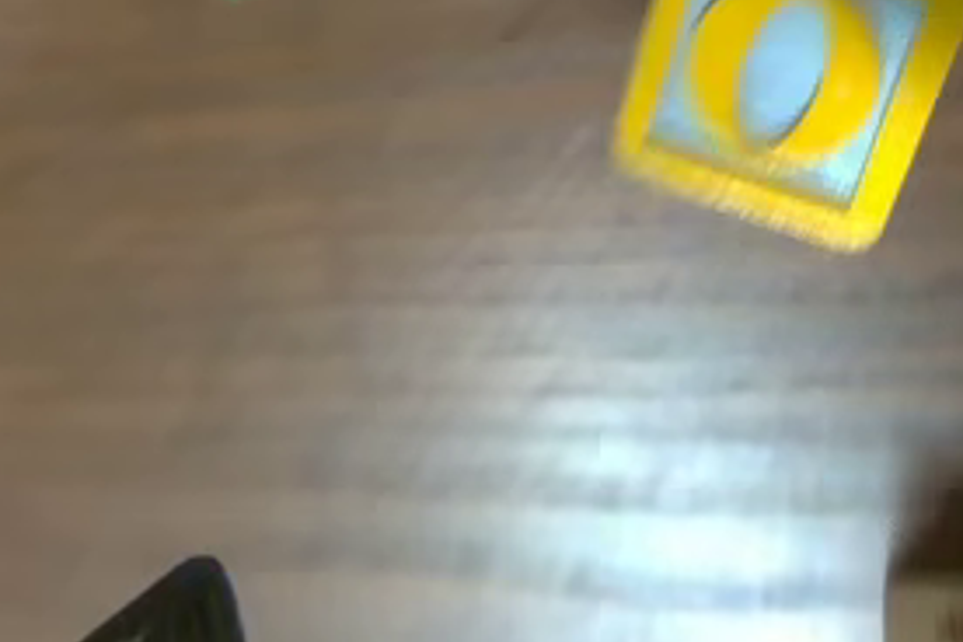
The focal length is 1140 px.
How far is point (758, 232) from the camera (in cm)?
15.3
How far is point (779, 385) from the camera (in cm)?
15.9
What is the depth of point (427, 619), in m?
0.185
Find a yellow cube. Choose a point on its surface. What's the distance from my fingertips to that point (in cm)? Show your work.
Where the fingertips would meet: pixel (586, 634), depth ~ 9.5 cm
Yellow cube: pixel (814, 12), depth ~ 11.3 cm
Forward = object depth - fingertip depth = 11.3 - 9.5 = 1.8 cm
Right of the fingertips ~ 2.3 cm
Down from the fingertips ~ -5.5 cm
Straight-line distance = sqrt(forward**2 + right**2 + down**2) = sqrt(1.8**2 + 2.3**2 + (-5.5)**2) = 6.2 cm
